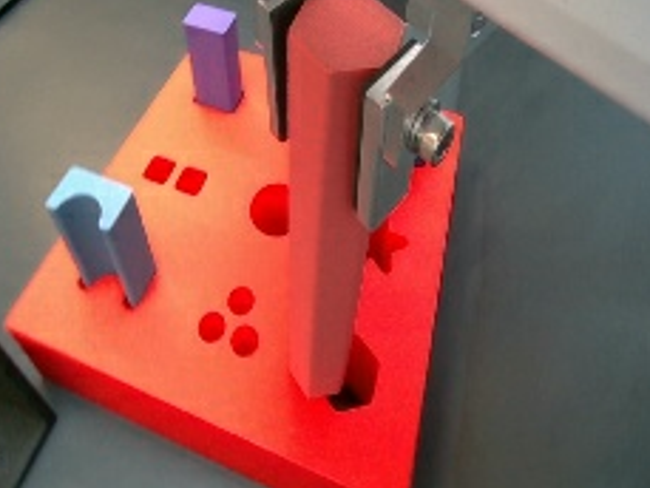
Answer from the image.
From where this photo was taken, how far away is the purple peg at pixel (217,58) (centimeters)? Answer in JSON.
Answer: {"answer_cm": 31.1}
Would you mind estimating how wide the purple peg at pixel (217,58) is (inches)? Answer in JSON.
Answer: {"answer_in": 1.3}
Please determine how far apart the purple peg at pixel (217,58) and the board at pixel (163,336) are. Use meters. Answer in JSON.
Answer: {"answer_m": 0.153}
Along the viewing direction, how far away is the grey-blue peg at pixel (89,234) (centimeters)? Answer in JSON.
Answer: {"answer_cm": 24.2}
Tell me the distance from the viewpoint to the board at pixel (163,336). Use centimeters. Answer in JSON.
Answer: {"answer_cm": 24.4}
